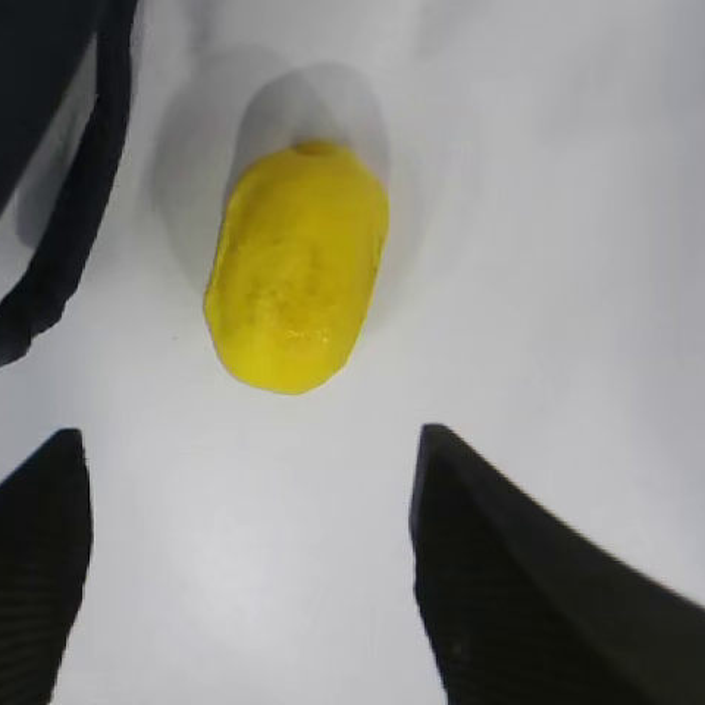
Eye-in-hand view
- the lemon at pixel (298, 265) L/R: right
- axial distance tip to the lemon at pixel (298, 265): 9cm
